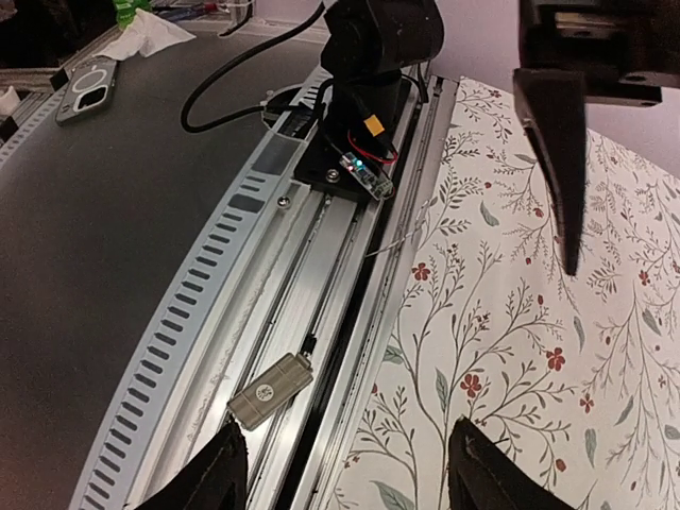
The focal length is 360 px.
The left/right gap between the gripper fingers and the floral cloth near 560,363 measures 168 mm to the right.
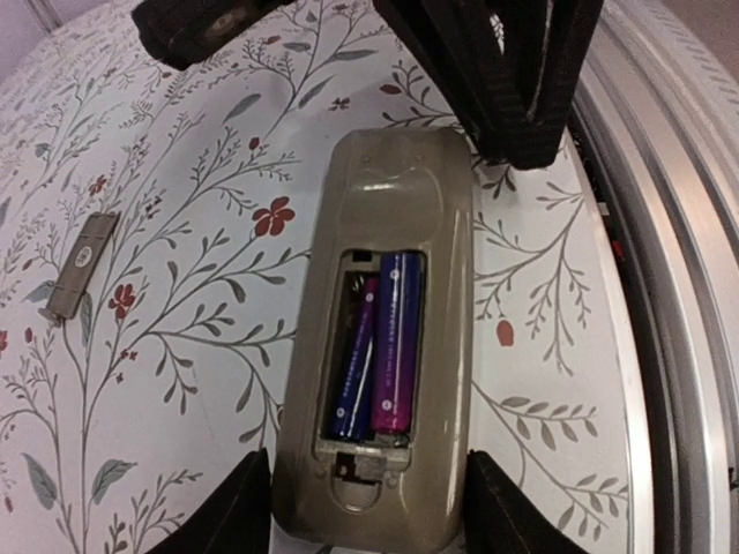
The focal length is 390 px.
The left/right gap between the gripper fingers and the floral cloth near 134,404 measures 84 mm to the left.
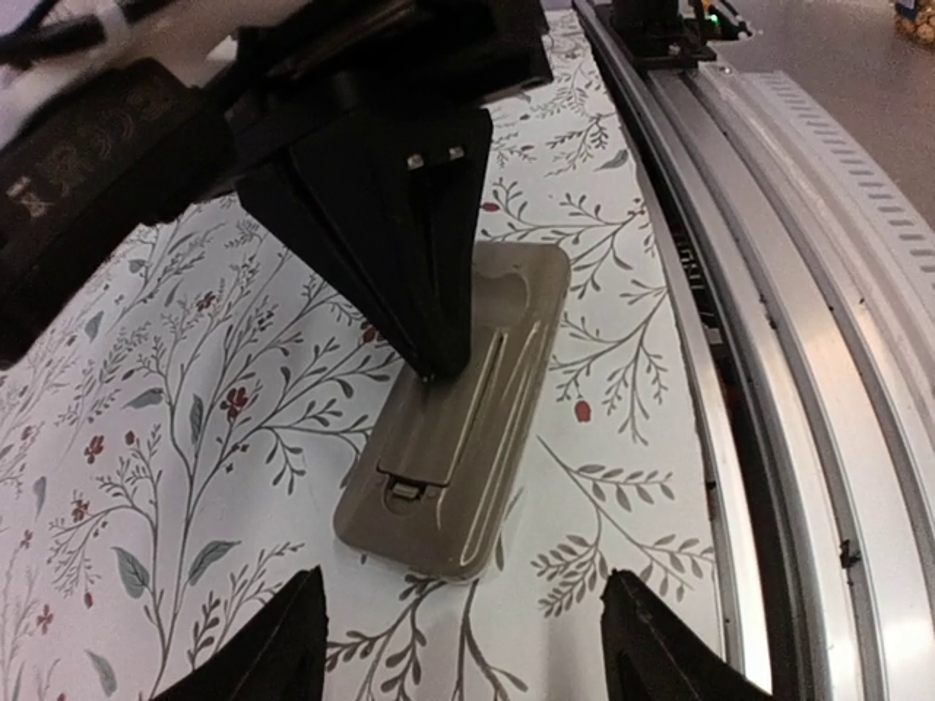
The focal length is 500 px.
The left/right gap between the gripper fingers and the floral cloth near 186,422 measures 127 mm to the left.
